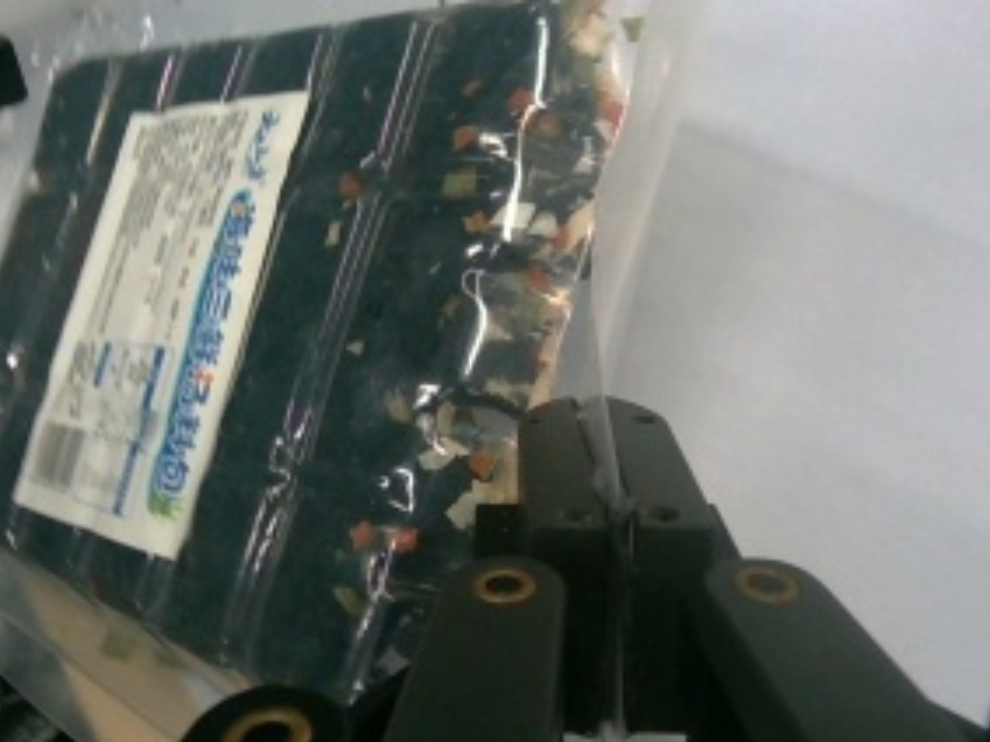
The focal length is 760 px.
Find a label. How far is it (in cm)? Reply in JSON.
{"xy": [127, 421], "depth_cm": 16.3}
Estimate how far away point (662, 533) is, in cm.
7.6
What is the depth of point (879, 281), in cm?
14.2
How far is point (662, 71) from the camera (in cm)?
17.6
